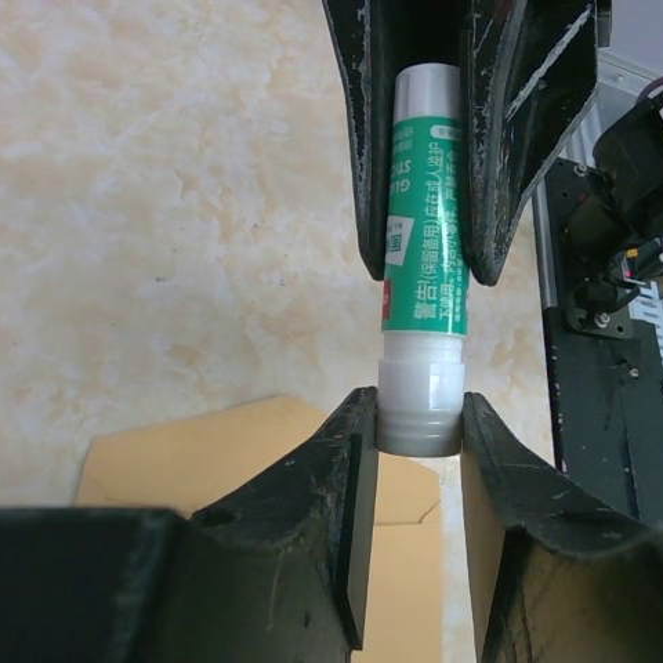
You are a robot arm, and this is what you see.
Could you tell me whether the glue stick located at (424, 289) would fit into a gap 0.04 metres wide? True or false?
true
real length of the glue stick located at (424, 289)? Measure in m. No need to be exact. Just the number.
0.08
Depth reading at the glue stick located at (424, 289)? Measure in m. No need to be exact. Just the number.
0.13
